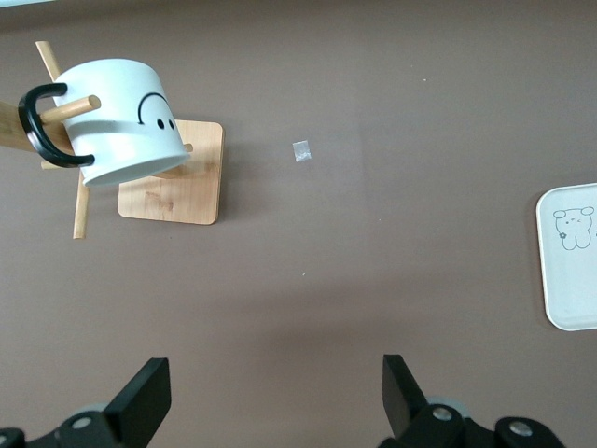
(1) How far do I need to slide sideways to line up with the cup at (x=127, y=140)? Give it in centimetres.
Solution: 12.3 to the left
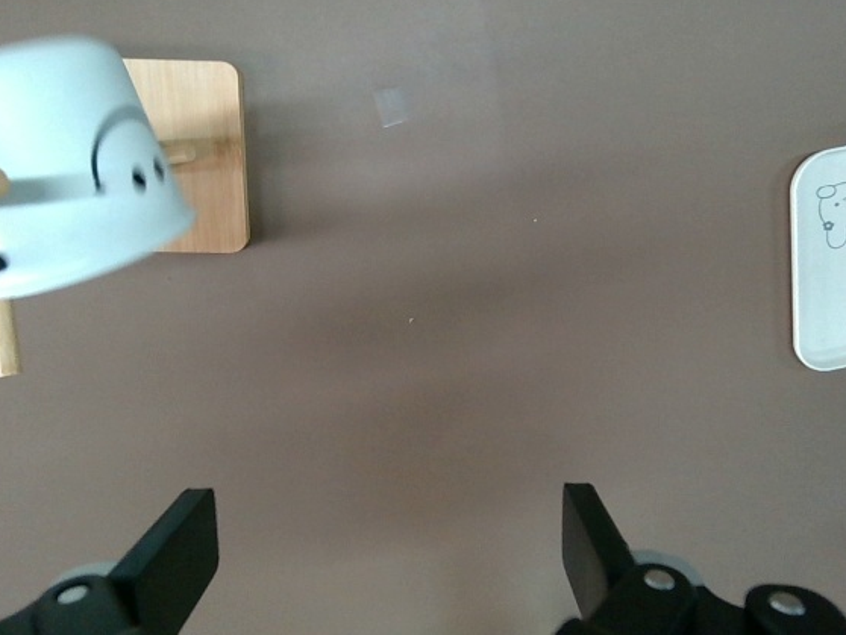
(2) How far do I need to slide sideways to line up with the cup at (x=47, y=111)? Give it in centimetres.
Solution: 12.5 to the left
